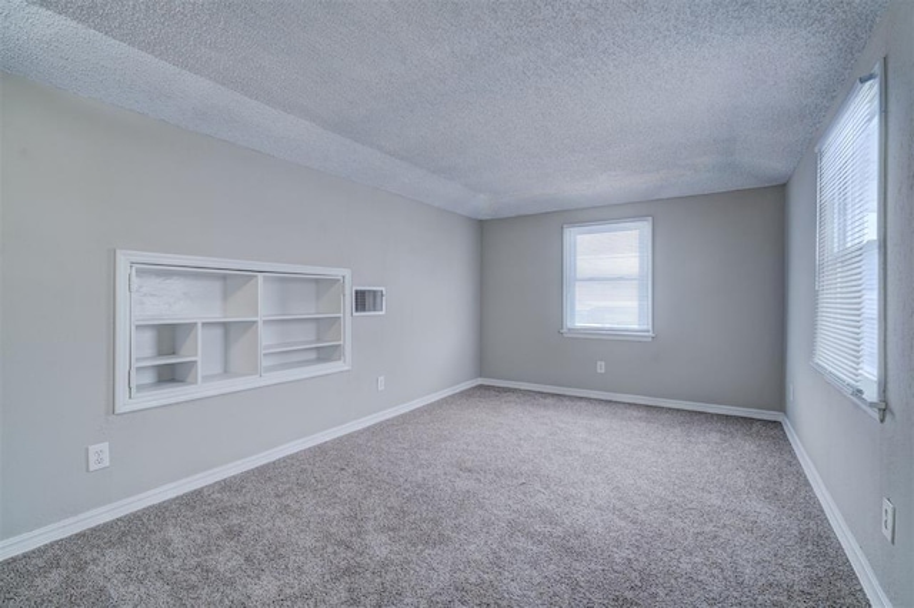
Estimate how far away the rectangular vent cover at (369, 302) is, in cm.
410.9
